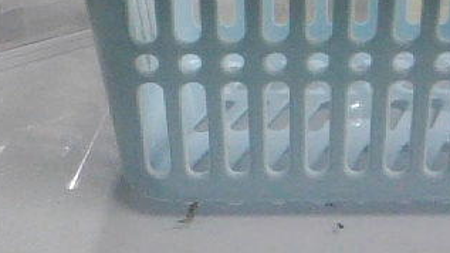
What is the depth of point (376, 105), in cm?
32.0
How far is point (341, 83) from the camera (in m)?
0.32
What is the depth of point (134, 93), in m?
0.32
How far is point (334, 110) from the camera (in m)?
0.32
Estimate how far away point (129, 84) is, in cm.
31.7
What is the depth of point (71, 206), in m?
0.36
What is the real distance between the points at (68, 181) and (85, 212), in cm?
3.1
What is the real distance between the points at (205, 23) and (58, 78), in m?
0.22
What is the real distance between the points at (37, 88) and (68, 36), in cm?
7.9
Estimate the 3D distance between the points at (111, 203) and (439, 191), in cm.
16.8
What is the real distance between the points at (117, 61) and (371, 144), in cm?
12.4
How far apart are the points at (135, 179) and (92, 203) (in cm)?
3.6
